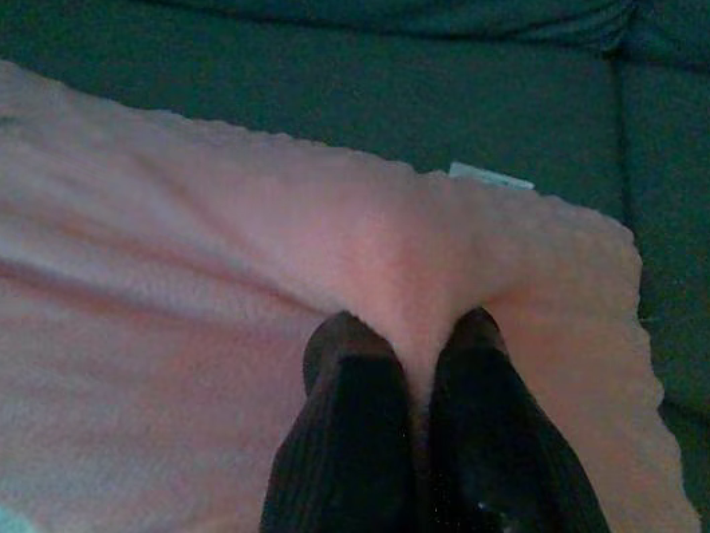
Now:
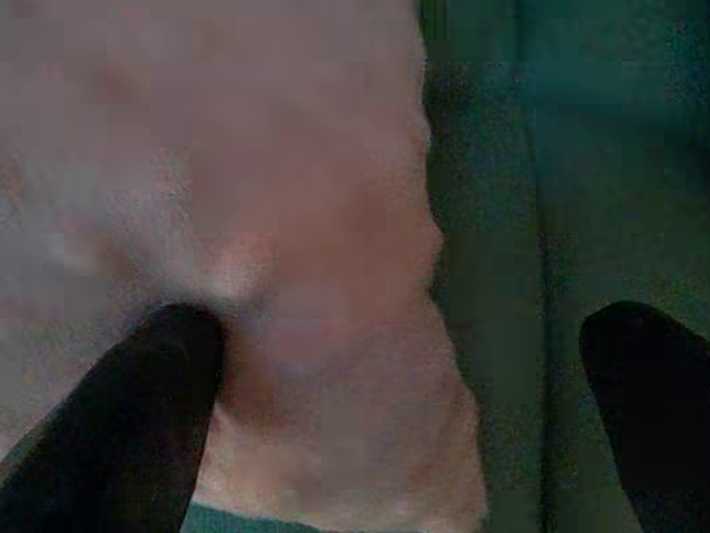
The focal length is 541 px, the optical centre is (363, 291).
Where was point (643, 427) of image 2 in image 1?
on the gripper
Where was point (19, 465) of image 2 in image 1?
on the gripper
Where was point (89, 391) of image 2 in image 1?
on the gripper
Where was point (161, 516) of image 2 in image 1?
on the gripper
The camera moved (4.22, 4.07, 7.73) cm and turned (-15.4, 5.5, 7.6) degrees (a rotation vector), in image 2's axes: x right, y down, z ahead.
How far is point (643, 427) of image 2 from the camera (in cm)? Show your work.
Match in image 1: it moves with the camera, so can't triangulate
Estimated depth ≈ 8.1 cm
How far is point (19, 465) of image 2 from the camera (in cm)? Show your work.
Match in image 1: it moves with the camera, so can't triangulate
Estimated depth ≈ 5.9 cm
